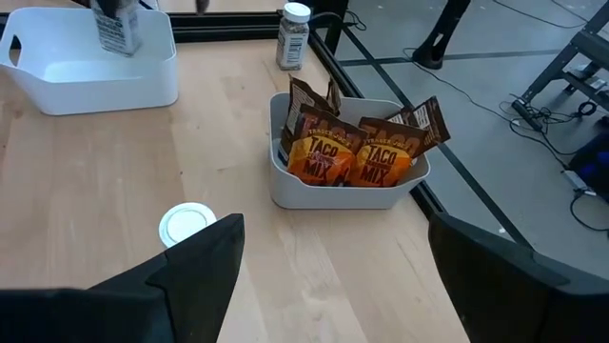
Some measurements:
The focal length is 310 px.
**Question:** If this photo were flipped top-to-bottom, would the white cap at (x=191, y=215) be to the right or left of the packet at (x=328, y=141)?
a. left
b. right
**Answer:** a

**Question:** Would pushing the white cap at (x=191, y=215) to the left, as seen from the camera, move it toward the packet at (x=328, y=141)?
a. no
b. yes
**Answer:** a

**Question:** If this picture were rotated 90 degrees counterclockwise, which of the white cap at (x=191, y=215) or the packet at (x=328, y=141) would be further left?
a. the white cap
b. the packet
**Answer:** b

